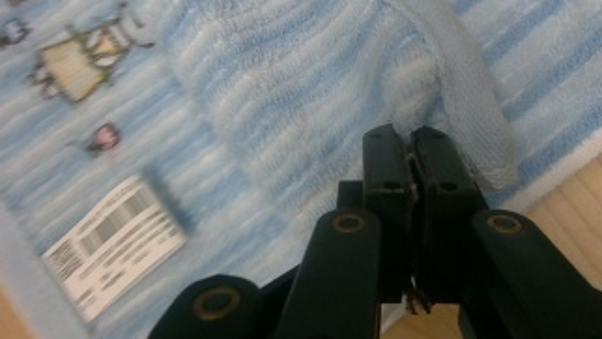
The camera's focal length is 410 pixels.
the label at (116,246) est. width ... 34 mm.
distance the label at (116,246) to the towel at (249,21) ... 76 mm.
